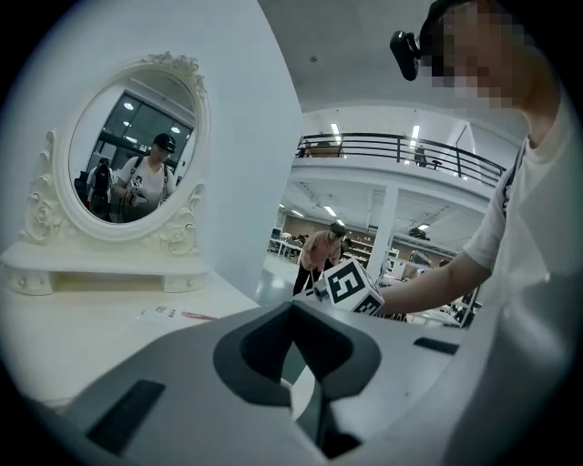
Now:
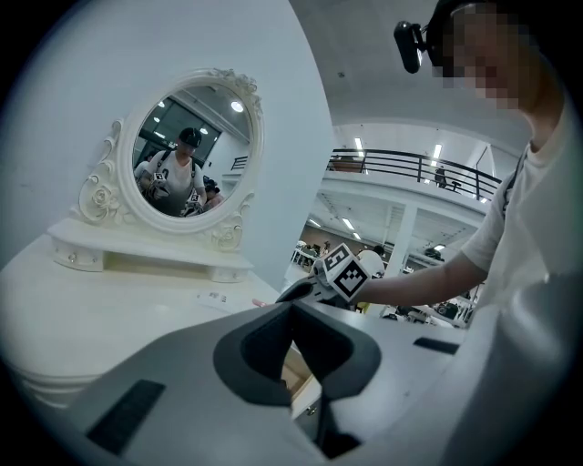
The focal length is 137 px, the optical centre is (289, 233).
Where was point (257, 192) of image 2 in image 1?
[208, 183]
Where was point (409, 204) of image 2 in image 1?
[390, 185]
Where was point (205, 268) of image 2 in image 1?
[158, 278]
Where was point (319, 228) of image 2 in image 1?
[302, 218]
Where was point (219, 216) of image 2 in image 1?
[164, 215]
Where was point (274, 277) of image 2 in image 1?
[246, 278]
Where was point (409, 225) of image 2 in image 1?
[391, 206]
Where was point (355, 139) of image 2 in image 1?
[331, 124]
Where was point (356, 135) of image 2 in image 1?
[332, 120]
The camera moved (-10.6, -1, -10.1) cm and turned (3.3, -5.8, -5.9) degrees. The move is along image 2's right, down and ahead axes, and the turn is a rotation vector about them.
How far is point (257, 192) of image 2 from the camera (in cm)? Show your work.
Match in image 1: (208, 183)
Lens distortion: too large to triangulate
Depth ≈ 67.1 cm
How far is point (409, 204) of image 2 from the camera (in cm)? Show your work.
Match in image 1: (390, 185)
Lens distortion: too large to triangulate
Depth ≈ 205.3 cm
